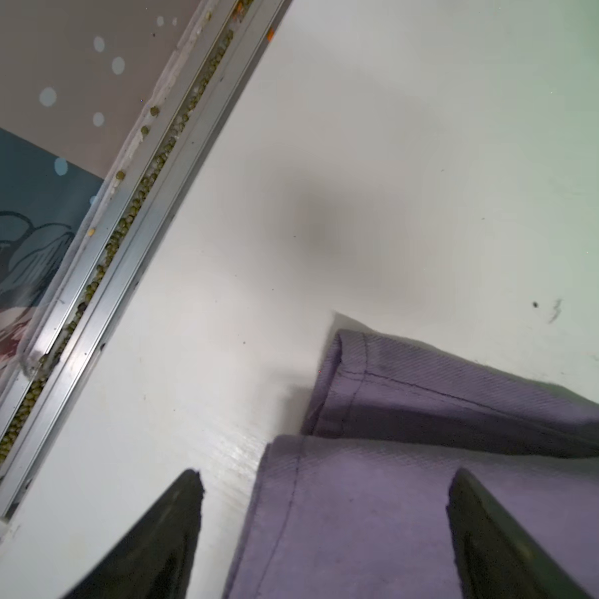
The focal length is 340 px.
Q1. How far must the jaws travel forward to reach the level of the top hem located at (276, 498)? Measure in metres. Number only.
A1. 0.028

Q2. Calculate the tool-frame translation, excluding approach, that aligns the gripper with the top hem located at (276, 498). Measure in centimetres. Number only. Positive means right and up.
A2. [-1.8, -4.7]

